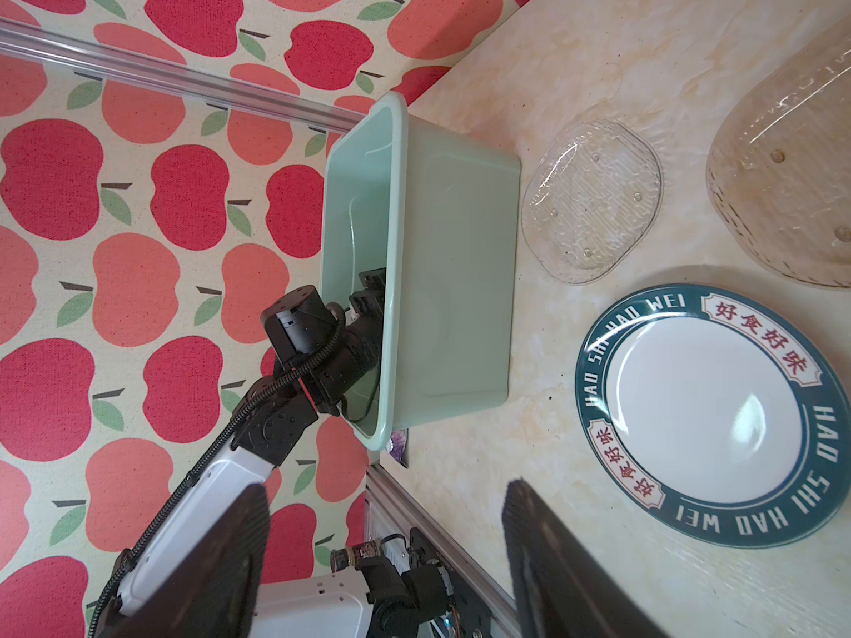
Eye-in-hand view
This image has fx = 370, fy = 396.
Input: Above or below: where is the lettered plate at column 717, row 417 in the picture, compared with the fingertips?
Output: above
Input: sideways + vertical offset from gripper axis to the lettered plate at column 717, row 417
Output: 25.6 cm to the right, 12.2 cm down
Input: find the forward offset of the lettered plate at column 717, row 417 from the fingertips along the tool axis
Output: 14.8 cm
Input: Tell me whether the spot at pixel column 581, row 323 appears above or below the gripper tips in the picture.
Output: above
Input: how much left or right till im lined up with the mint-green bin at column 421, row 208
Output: 4.2 cm to the right
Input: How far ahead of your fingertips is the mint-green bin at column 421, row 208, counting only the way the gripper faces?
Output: 32.2 cm
